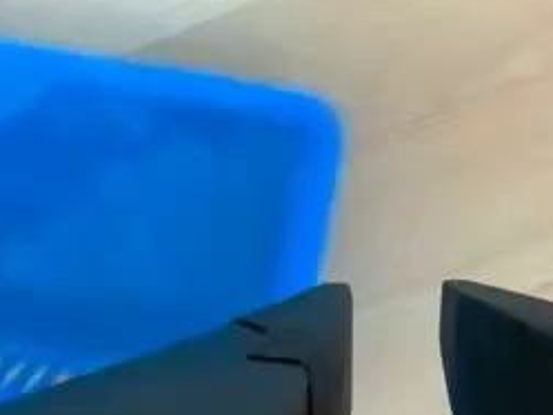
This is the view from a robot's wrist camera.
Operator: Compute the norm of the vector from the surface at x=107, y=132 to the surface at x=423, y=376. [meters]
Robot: 0.12m or so.
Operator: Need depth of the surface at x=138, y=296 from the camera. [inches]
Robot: I'd estimate 9in.
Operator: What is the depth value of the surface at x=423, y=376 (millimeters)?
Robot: Maybe 228mm.
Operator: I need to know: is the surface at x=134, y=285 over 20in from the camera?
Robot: No.
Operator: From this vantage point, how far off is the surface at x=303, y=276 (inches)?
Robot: It's roughly 7in from the lens.
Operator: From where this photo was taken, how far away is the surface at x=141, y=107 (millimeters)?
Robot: Estimated at 211mm.
